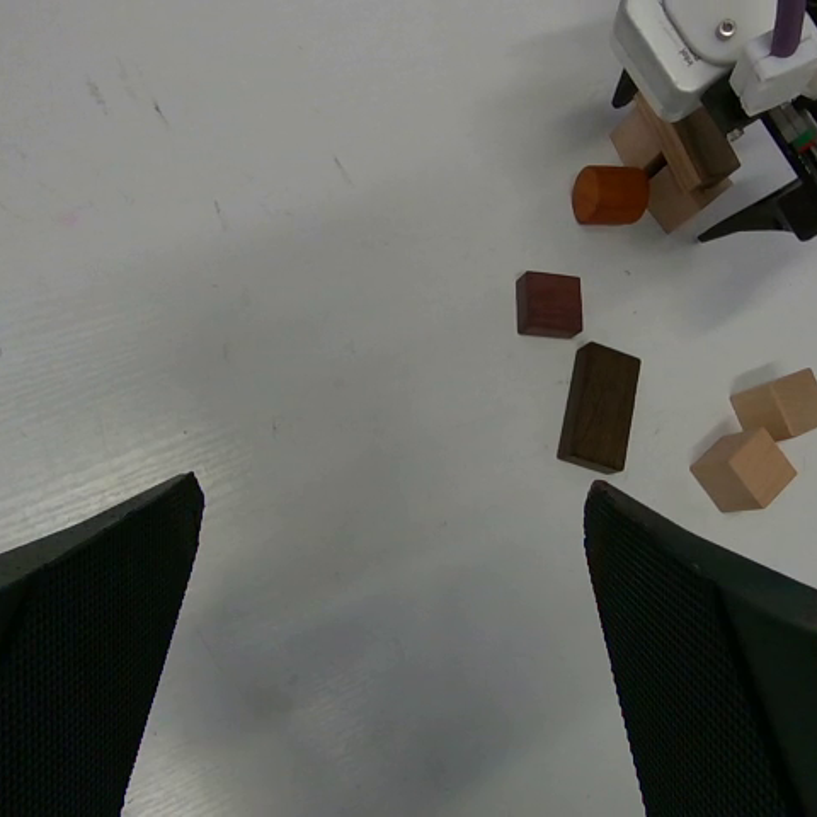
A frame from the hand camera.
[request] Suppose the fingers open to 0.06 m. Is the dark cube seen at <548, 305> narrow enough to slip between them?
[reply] yes
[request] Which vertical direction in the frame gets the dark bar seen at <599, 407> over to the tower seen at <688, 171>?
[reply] up
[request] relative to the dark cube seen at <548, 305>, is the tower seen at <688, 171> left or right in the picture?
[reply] right
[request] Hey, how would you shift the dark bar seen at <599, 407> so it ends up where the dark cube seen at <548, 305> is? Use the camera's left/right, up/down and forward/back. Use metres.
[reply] left 0.023 m, up 0.050 m and forward 0.006 m
